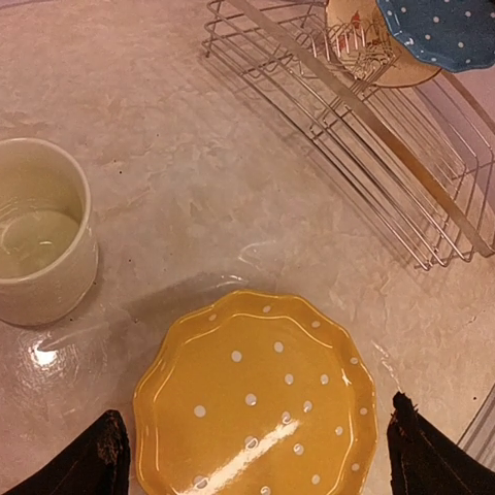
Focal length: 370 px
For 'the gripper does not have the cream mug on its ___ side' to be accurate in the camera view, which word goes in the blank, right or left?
Right.
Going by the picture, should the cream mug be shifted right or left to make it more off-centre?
Left.
